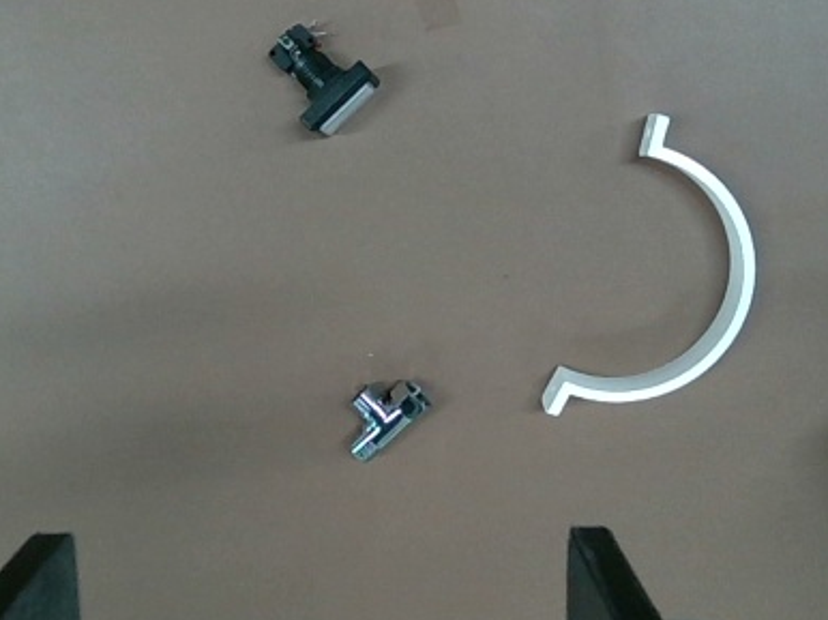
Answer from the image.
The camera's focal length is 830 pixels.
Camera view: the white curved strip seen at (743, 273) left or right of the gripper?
Right, judging by the image.
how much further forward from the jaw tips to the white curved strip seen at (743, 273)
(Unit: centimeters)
I'd say 34.1cm.
